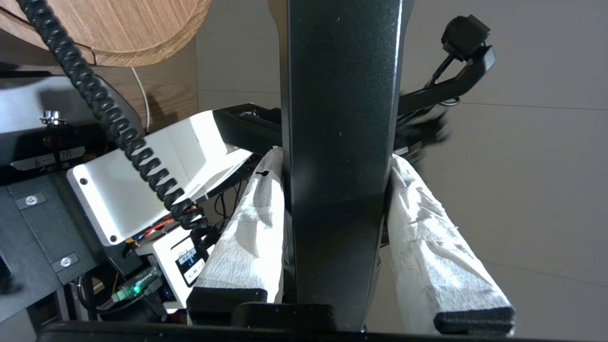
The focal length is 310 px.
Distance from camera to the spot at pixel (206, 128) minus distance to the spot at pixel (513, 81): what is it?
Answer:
-48.0 centimetres
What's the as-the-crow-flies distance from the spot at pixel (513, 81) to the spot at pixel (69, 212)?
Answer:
104.8 centimetres
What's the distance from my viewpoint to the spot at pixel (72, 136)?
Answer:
63.0 centimetres
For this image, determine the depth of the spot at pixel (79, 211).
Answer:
44.0 centimetres
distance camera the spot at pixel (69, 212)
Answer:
42.7 centimetres
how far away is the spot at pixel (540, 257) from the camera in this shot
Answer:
93.9 centimetres
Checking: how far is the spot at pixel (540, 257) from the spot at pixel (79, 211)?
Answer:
117.6 centimetres
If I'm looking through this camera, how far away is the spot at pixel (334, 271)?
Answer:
14.4 centimetres
